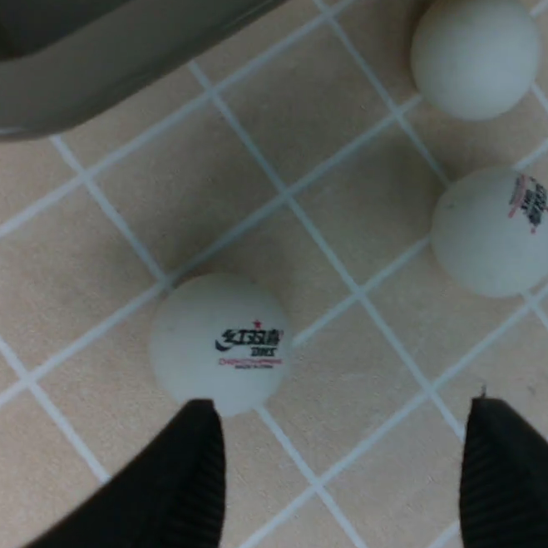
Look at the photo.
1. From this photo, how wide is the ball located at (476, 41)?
3.9 centimeters.
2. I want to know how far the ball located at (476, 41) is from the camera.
21.5 centimeters.
